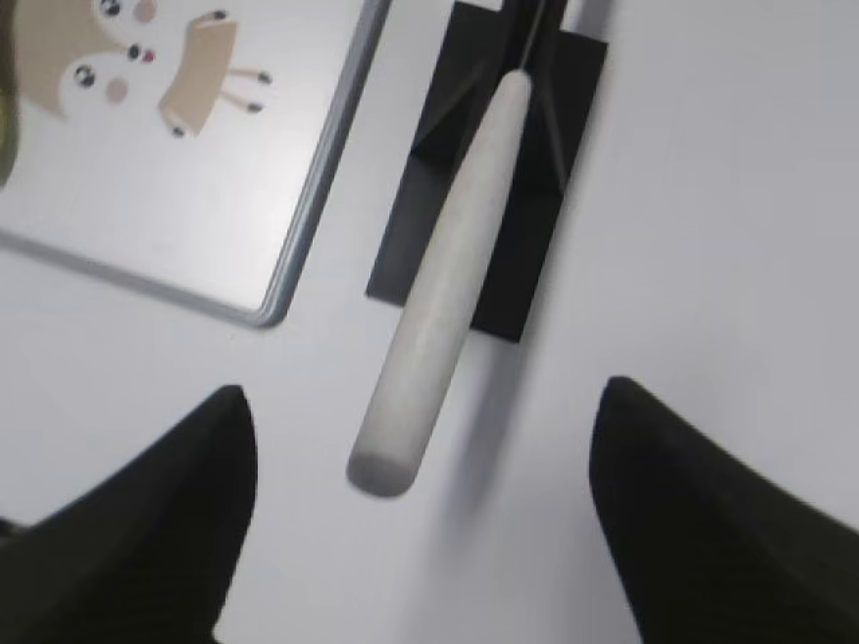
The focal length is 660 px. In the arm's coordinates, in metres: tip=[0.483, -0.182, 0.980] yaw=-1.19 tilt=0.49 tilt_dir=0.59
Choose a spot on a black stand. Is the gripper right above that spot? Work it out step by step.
Black stand: at (546, 133)
Where the gripper would land: (444, 402)
Error right in the picture ≈ 0.035 m
Error up in the picture ≈ 0.092 m
Picture right, in the arm's axes = (cos(yaw), sin(yaw)) = (cos(-1.19), sin(-1.19)) = (0.372, -0.928)
Picture up, in the arm's axes = (-sin(yaw), cos(yaw)) = (0.928, 0.372)
Move = error right * picture right + error up * picture up = 0.035 * (0.372, -0.928) + 0.092 * (0.928, 0.372) = (0.098, 0.002) m
Target = tip + move = (0.483, -0.182) + (0.098, 0.002) = (0.581, -0.180) m
Length of the move = sqrt(0.098^2 + 0.002^2) = 0.098 m
Lined up (within 0.02 m)? 0.098 >= 0.02, so no
